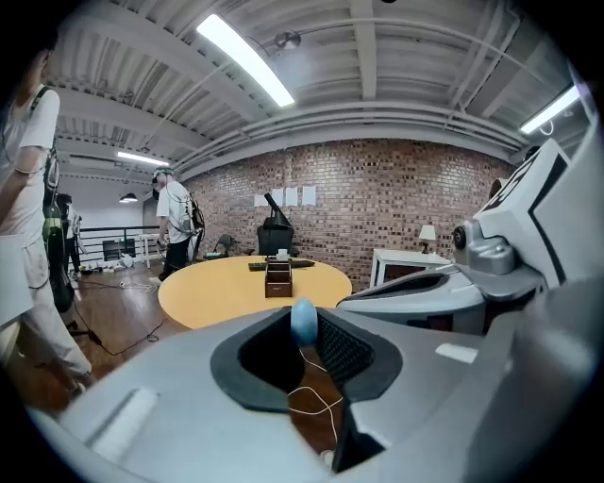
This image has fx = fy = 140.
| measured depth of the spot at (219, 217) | 2.987m |
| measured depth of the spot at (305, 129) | 2.142m |
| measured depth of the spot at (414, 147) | 1.597m |
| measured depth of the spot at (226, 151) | 2.806m |
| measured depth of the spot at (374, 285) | 1.885m |
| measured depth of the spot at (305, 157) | 2.203m |
